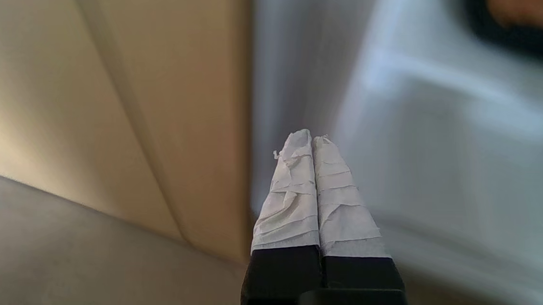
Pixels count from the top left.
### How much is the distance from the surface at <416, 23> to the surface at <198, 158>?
~43.5 cm

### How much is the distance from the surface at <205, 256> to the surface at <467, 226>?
~70.2 cm

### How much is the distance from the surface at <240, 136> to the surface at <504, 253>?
~81.9 cm

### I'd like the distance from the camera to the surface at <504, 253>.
~79.7 cm

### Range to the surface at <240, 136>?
~38.6 cm

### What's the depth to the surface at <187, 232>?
~74.6 cm

